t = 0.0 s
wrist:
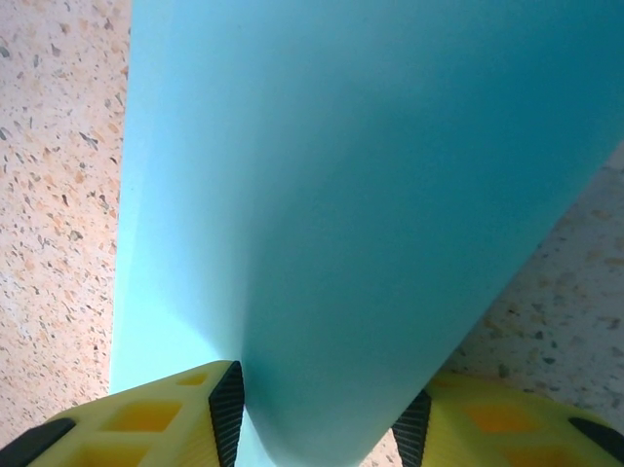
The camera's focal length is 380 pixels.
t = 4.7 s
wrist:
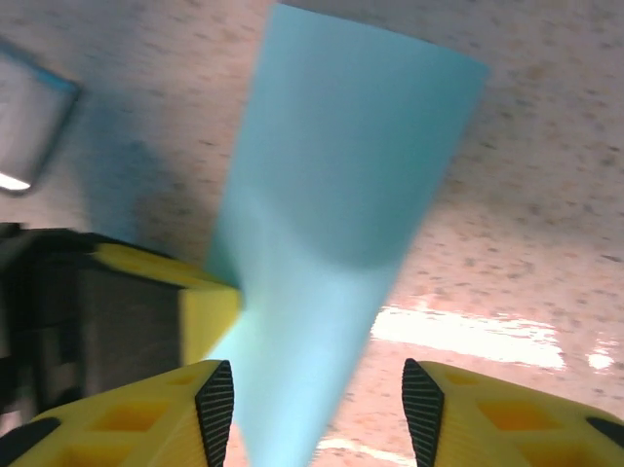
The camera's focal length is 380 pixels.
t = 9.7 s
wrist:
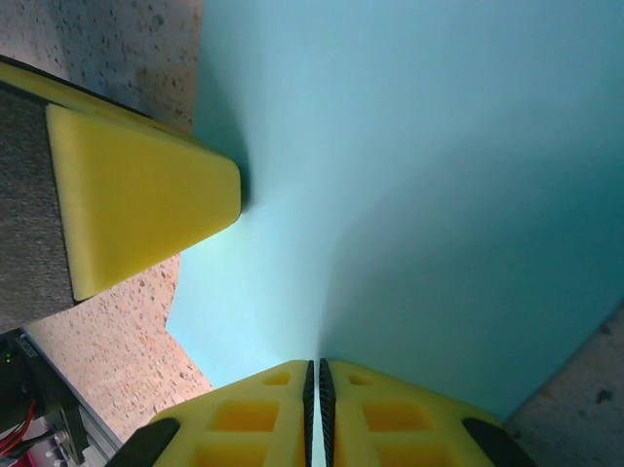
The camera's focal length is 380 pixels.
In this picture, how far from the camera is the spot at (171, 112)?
0.105 m

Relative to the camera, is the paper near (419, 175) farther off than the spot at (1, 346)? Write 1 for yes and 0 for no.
0

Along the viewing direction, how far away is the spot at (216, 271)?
0.113 m

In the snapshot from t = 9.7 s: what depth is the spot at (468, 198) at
0.060 m

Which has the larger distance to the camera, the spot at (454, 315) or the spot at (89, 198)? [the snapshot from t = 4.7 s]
the spot at (89, 198)

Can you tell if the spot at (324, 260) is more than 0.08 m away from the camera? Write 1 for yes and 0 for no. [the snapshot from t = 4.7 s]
1

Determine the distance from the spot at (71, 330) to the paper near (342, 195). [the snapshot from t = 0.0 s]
0.131 m

